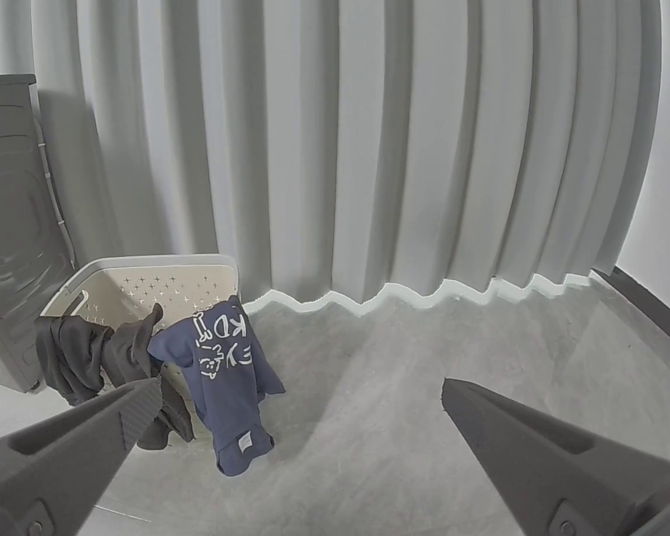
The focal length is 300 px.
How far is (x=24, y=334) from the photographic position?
56.6 centimetres

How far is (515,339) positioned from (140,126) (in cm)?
138.3

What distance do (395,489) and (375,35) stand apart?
1047 millimetres

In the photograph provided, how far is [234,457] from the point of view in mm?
454

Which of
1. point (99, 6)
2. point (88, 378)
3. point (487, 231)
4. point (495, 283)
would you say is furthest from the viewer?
point (495, 283)

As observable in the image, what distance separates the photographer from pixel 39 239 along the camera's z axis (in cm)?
61.6

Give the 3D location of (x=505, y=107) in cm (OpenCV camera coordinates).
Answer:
(51.5, -45.0, 75.6)

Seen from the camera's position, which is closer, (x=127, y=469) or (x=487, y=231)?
(x=127, y=469)

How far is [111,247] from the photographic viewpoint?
931mm

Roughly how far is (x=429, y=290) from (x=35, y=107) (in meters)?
1.413

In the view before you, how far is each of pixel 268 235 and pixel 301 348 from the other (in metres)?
0.374

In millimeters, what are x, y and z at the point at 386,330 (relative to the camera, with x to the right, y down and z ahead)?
(167, 202, 976)

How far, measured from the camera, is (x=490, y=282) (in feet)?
3.599

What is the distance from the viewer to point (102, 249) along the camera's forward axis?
2.966 feet

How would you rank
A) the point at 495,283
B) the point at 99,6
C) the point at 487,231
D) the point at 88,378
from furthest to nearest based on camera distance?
the point at 495,283
the point at 487,231
the point at 99,6
the point at 88,378

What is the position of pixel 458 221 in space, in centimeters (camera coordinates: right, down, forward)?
(42.1, -14.9, 99.1)

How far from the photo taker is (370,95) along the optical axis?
72.9cm

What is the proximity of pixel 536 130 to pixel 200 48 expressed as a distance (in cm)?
103.5

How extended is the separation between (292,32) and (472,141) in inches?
24.02

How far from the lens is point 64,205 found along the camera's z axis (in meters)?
0.747

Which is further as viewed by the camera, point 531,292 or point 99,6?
point 531,292

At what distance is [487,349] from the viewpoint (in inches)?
35.40
